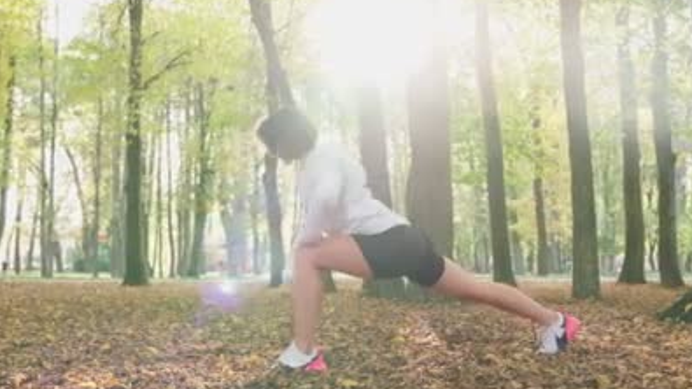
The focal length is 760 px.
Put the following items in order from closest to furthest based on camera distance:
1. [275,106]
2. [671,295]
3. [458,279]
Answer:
[458,279] → [671,295] → [275,106]

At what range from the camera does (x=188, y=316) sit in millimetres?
9146

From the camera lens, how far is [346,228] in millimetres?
4538

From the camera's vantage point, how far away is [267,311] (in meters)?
9.95

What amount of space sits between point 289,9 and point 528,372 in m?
15.6

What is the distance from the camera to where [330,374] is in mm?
4874

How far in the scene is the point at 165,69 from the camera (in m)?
18.3

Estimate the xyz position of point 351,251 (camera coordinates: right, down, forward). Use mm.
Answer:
(29, 336, 4506)

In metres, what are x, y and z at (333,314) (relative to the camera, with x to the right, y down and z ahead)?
(-0.15, 1.37, 8.70)

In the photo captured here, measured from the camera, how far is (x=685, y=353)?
17.8ft

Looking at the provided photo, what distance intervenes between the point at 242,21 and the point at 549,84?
29.7 feet

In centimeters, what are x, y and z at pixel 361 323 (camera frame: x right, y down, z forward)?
(15, 129, 769)

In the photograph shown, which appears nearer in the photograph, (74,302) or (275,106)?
(74,302)

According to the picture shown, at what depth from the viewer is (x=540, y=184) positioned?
98.4 feet

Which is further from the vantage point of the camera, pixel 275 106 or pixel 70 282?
pixel 70 282

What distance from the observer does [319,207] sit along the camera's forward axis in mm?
4376

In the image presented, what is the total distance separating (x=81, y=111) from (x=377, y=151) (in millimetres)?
19873

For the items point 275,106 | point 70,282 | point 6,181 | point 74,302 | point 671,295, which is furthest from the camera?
point 6,181

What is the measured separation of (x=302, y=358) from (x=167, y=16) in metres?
16.0

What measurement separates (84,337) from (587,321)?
199 inches

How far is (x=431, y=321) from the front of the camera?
7.78 m

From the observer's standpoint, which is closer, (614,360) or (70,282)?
(614,360)

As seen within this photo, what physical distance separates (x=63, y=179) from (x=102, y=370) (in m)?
45.2
